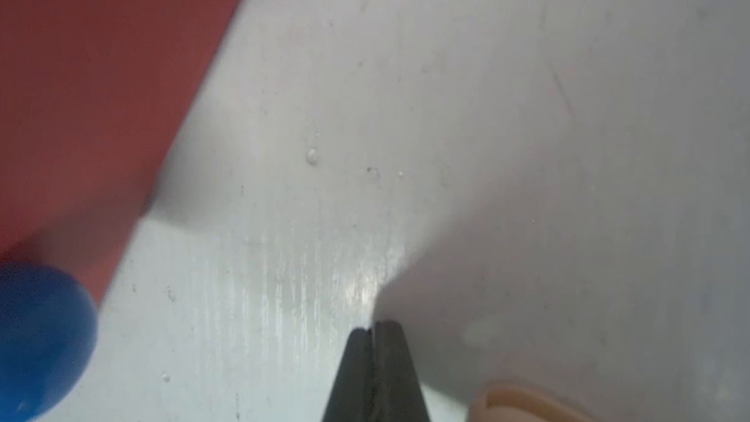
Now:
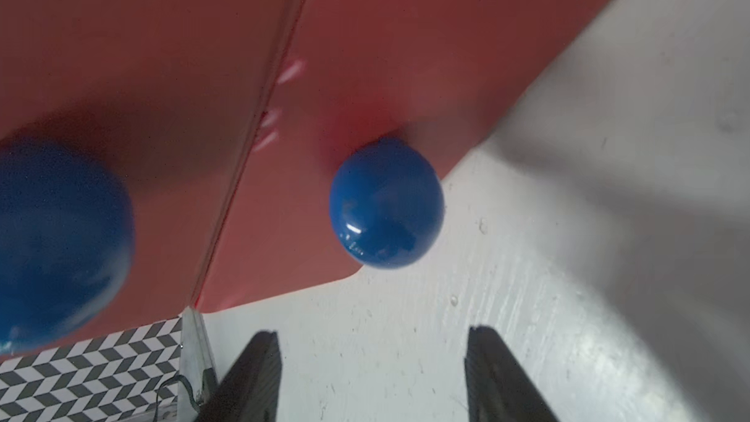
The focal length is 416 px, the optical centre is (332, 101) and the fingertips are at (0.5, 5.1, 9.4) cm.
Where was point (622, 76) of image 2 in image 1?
[237, 131]
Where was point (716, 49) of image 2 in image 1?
[288, 102]
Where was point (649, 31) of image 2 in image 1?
[245, 91]
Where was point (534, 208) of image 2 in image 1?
[207, 263]
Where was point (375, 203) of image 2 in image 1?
out of view
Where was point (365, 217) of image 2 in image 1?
out of view
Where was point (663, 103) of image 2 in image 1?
[268, 150]
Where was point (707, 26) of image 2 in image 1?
[278, 84]
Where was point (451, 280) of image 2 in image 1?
[158, 356]
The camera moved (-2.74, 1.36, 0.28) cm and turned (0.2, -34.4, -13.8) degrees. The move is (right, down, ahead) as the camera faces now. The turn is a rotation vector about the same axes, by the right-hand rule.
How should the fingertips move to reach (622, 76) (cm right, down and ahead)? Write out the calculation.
Match in image 1: (237, 131)
Lens distortion: small
Corrected for the turn = (237, 131) rotated by (-0.2, 34.4, 13.8) degrees = (488, 141)
Disparity in x = 488 - 622 = -134 px
Pixels from centre = 488 - 332 = 156 px
Depth = (focal length * move right - pixels from centre * move ahead) / disparity = (416 * (-2.74) - 156 * 0.28) / (-134) = (-1139.84 - 43.68) / (-134) = -1183.52 / (-134) = 8.8 cm
Right of the camera = (x - centre x) * depth / focal length = (622 - 332) * 8.8 / 416 = 6.1 cm
Down from the camera = (y - centre y) * depth / focal length = (76 - 101) * 8.8 / 416 = -0.5 cm
Offset = (right, down, depth) - fingertips = (6.1, -0.5, 8.8) - (0.5, 5.1, 9.4) = (5.6, -5.6, -0.6) cm
Would the fingertips close on that exact spot? no
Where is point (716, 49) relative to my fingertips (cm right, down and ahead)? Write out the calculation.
Match in image 1: (288, 102)
Lens distortion: small
Corrected for the turn = (288, 102) rotated by (-0.2, 34.4, 13.8) degrees = (555, 125)
Disparity in x = 555 - 716 = -161 px
Pixels from centre = 555 - 332 = 223 px
Depth = (focal length * move right - pixels from centre * move ahead) / disparity = (416 * (-2.74) - 223 * 0.28) / (-161) = (-1139.84 - 62.44) / (-161) = -1202.28 / (-161) = 7.5 cm
Right of the camera = (x - centre x) * depth / focal length = (716 - 332) * 7.5 / 416 = 6.9 cm
Down from the camera = (y - centre y) * depth / focal length = (49 - 101) * 7.5 / 416 = -0.9 cm
Offset = (right, down, depth) - fingertips = (6.9, -0.9, 7.5) - (0.5, 5.1, 9.4) = (6.4, -6.0, -1.9) cm
Would the fingertips close on that exact spot? no
